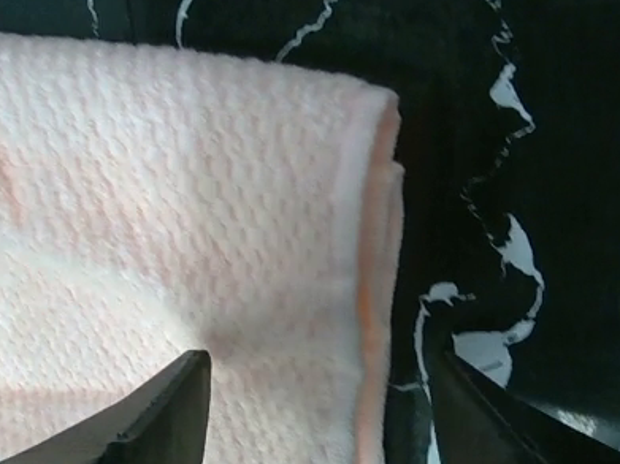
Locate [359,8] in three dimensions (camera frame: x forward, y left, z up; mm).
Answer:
(138, -11, 48)

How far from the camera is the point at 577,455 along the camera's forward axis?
8.1 centimetres

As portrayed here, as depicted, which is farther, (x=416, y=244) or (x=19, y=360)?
(x=19, y=360)

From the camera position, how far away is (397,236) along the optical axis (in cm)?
13.6

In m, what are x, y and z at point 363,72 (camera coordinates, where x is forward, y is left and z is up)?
(0.141, -0.012, 0.035)

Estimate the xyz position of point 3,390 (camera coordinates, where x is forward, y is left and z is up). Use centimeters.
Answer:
(19.3, 9.6, -5.0)

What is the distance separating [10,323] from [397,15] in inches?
5.39

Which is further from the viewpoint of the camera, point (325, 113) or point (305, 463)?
point (305, 463)

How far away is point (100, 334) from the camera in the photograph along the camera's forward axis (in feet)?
0.554

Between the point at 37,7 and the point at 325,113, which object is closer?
the point at 325,113

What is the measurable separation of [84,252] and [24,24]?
0.065 meters

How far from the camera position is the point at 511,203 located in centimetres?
13.5

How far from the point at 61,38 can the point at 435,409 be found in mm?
135

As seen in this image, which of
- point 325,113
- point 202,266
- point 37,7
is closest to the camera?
point 325,113

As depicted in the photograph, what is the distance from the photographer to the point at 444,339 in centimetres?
14.9

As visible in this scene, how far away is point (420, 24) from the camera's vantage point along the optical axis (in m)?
0.134

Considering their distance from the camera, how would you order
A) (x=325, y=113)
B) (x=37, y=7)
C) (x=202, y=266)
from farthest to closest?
(x=37, y=7), (x=202, y=266), (x=325, y=113)

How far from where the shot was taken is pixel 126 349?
0.548 feet

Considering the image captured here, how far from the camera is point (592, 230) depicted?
130 millimetres

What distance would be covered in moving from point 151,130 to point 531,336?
0.321ft

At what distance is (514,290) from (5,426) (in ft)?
0.520

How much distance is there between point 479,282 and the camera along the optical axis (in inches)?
5.60

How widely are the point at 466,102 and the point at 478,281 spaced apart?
4.0 centimetres
